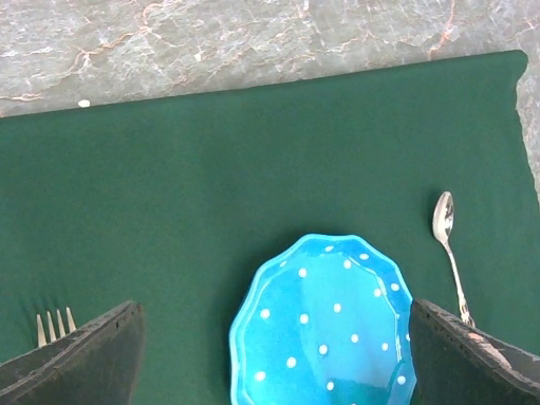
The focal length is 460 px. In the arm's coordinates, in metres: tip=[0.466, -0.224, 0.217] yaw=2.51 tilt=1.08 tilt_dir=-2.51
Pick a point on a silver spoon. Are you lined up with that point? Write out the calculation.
Silver spoon: pixel (443, 217)
Spot straight below the gripper: (140, 311)
Offset right in the picture ≈ 0.306 m
Offset up in the picture ≈ 0.095 m
Picture right, in the arm's axes = (cos(yaw), sin(yaw)) = (cos(2.51), sin(2.51)) = (-0.807, 0.590)
Picture up, in the arm's axes = (-sin(yaw), cos(yaw)) = (-0.590, -0.807)
Move = offset right × picture right + offset up × picture up = 0.306 × (-0.807, 0.590) + 0.095 × (-0.590, -0.807) = (-0.303, 0.104) m
New position = tip + move = (0.466, -0.224) + (-0.303, 0.104) = (0.163, -0.120) m
Distance to move = √((-0.303)² + 0.104²) = 0.320 m
Lined up (within 0.02 m)? 0.320 ≥ 0.02, so no
